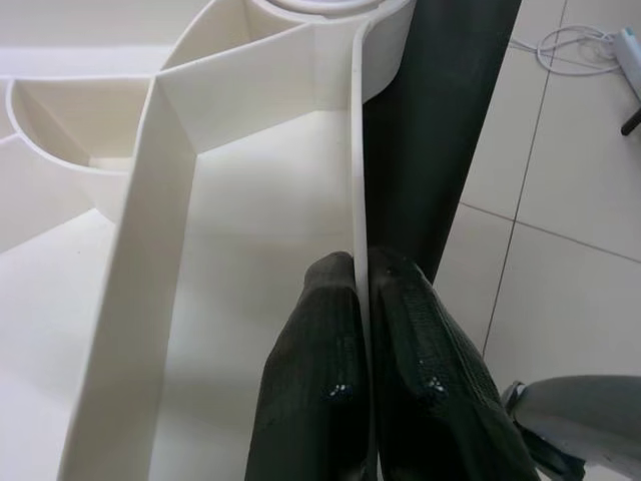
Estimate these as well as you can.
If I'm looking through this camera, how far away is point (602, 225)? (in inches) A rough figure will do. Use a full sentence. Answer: Point (602, 225) sits 35 inches from the camera.
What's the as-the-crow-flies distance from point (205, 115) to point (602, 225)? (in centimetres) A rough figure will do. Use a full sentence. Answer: Measured point to point, point (205, 115) and point (602, 225) are 99 centimetres apart.
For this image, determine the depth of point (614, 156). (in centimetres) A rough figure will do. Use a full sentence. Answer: In camera coordinates, point (614, 156) has a depth of 96 centimetres.
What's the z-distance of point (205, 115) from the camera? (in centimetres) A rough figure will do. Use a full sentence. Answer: Point (205, 115) is at a depth of 16 centimetres.
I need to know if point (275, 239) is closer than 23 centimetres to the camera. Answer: Yes.
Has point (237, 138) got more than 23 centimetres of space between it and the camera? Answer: No.
